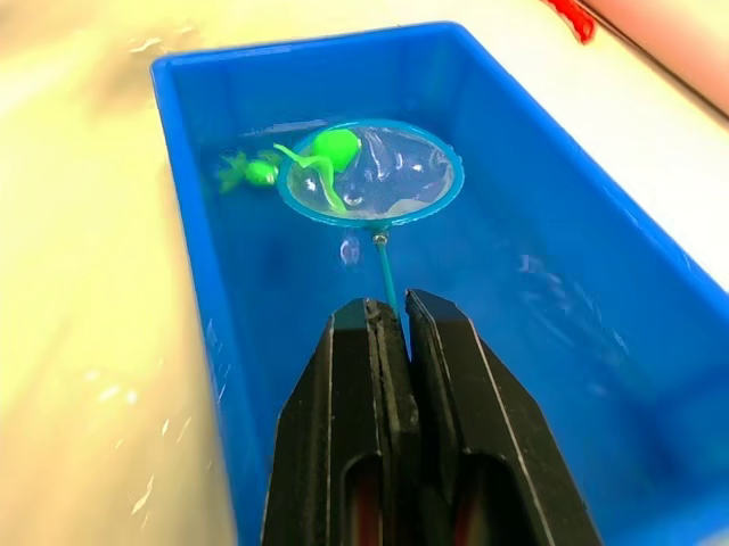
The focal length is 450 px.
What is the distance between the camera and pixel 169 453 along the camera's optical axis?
0.212 metres

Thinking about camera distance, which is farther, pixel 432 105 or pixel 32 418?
pixel 432 105

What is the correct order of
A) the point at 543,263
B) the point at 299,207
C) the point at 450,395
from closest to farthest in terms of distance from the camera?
the point at 450,395 < the point at 299,207 < the point at 543,263

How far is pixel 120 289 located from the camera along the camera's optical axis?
259 mm

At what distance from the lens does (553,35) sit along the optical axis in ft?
1.587

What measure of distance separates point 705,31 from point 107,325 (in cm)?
57.0

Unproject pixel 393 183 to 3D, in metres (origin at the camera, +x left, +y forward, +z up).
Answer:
(-0.013, 0.195, 0.037)

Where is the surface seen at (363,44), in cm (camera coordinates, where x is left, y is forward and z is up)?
(0.0, 28.3, 14.2)

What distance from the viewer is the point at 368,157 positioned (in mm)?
204

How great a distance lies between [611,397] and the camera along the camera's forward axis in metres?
0.225

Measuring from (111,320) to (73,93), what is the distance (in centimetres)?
23.7

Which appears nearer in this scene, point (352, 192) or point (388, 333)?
point (388, 333)

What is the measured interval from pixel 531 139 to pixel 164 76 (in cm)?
20.8

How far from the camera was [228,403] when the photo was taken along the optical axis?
0.454ft

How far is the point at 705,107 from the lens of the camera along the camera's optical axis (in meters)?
0.423

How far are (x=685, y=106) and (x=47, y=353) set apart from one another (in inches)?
21.54

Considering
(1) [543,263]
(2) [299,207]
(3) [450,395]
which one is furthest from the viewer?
(1) [543,263]

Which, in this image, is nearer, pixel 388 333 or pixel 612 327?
pixel 388 333

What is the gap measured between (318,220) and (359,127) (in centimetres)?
5.7

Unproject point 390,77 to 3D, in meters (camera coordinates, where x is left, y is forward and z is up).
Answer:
(-0.018, 0.306, 0.131)

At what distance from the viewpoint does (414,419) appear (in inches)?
2.43

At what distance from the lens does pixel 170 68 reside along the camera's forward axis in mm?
249

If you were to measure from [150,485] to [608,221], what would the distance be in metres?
0.253
